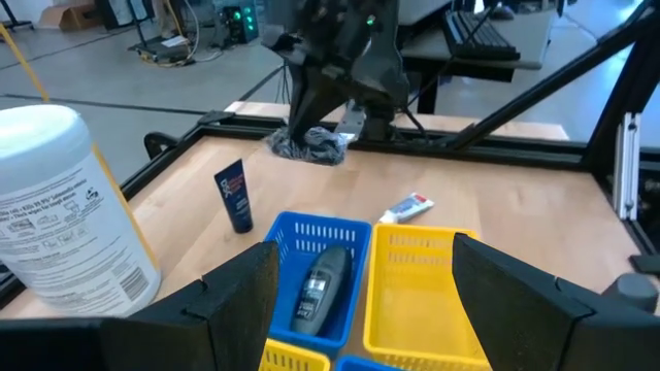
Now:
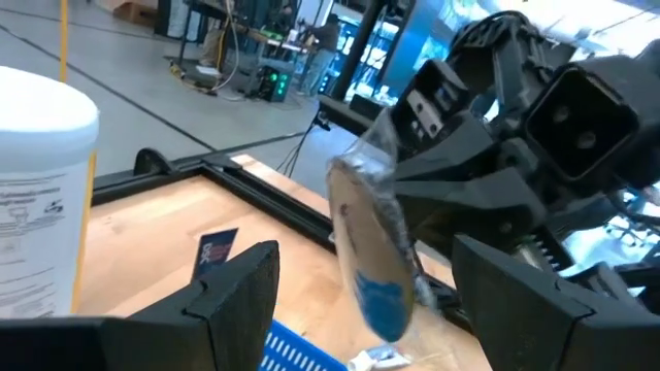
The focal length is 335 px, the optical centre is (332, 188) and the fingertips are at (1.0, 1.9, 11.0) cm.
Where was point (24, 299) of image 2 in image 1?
[114, 263]
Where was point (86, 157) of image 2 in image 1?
[88, 150]
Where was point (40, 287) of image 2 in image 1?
[120, 252]
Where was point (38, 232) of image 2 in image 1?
[93, 214]
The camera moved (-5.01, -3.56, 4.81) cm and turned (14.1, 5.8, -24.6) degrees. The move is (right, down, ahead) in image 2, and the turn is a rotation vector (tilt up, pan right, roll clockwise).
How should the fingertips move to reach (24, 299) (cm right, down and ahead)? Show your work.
In image 1: (114, 263)
Lens distortion: small
With the camera's turn undone = (114, 263) rotated by (-14.1, -5.8, 24.6) degrees = (17, 240)
Shift in y = 240 - 299 = -59 px
Pixels from centre = 240 - 188 = 52 px
Depth = (focal length * move down - pixels from centre * move ahead) / shift = (335 * (-3.56) - 52 * 4.81) / (-59) = (-1192.6 - 250.12) / (-59) = -1442.72 / (-59) = 24.5 cm
Right of the camera ≈ -22.8 cm
Down from the camera ≈ 8.1 cm
From the fingertips = (right, down, depth) - fingertips = (-22.8, 8.1, 24.5) - (1.0, 1.9, 11.0) = (-23.8, 6.2, 13.5) cm
Would closing now pinch that exact spot? no
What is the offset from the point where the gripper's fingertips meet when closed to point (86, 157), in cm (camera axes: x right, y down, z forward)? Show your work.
In image 1: (88, 150)
Lens distortion: small
With the camera's turn undone = (88, 150) rotated by (-14.1, -5.8, 24.6) degrees = (66, 120)
Shift in y = 120 - 157 = -37 px
Pixels from centre = 120 - 188 = -68 px
Depth = (focal length * move down - pixels from centre * move ahead) / shift = (335 * (-3.56) - (-68) * 4.81) / (-37) = (-1192.6 - (-327.08)) / (-37) = -865.52 / (-37) = 23.4 cm
Right of the camera ≈ -17.5 cm
Down from the camera ≈ -2.2 cm
From the fingertips = (right, down, depth) - fingertips = (-17.5, -2.2, 23.4) - (1.0, 1.9, 11.0) = (-18.5, -4.1, 12.4) cm
Would closing now pinch that exact spot? no
